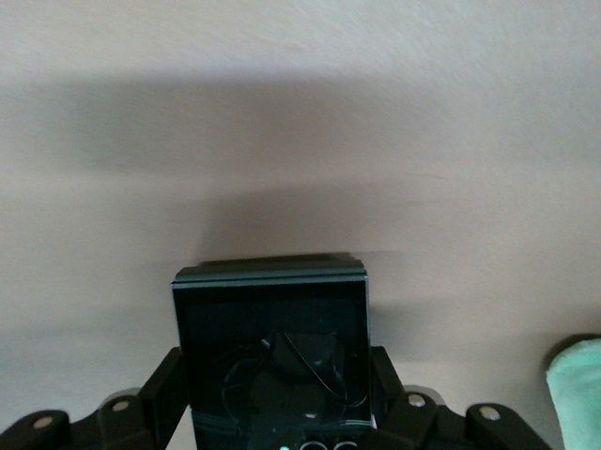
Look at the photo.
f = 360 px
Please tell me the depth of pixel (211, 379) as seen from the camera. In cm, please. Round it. 13 cm
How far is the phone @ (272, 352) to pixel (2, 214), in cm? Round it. 12 cm
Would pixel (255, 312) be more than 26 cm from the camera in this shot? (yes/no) No
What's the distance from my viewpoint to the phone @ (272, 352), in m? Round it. 0.13 m
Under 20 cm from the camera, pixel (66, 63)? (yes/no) Yes
